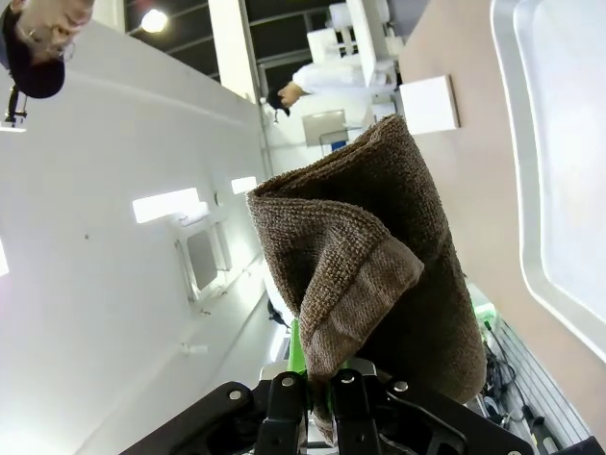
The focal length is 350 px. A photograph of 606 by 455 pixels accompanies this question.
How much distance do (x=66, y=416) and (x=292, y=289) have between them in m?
2.04

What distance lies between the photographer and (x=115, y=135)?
2.31 meters

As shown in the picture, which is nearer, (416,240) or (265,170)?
(416,240)

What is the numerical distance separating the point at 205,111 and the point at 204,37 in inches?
88.54

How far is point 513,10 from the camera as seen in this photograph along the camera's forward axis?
29.1 cm

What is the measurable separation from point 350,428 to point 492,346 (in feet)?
3.30

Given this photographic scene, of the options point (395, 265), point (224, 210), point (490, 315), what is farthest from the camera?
point (224, 210)

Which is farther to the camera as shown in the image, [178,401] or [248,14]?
[248,14]

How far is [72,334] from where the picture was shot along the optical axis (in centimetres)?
161.8

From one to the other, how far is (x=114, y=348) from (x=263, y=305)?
9.116ft

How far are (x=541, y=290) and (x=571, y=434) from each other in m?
0.40

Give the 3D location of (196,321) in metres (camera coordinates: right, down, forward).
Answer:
(-0.951, 0.839, 2.965)

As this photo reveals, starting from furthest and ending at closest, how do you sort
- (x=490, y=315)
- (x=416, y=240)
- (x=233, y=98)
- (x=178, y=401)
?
(x=233, y=98), (x=178, y=401), (x=490, y=315), (x=416, y=240)

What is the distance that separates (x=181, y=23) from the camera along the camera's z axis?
5.08 m

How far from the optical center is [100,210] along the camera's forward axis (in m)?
2.06

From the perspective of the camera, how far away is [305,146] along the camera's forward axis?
573.2cm

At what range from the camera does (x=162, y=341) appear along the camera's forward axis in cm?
242.2

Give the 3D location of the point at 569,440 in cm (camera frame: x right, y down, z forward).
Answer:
(51.3, 40.4, 43.3)

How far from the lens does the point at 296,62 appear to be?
5.66m

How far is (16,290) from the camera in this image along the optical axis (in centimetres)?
131.1

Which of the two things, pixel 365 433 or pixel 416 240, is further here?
pixel 416 240

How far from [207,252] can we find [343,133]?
10.420 ft

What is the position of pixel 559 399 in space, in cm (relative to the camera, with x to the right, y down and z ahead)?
(51.6, 34.3, 50.6)
